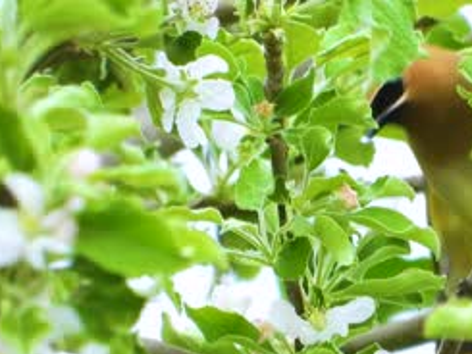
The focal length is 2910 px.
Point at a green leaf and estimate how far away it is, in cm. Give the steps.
Location: (130, 239)
Endpoints: (79, 224), (189, 258)
Size in pixels = sqrt((189 - 79)**2 + (258 - 224)**2) = 115 px
Physical size ~ 3.6 cm
Distance = focal length * physical size / size in pixels = 2910 * 3.6 / 115 = 91.1 cm
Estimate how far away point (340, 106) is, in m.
1.325
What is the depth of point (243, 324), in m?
1.316
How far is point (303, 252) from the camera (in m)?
1.320
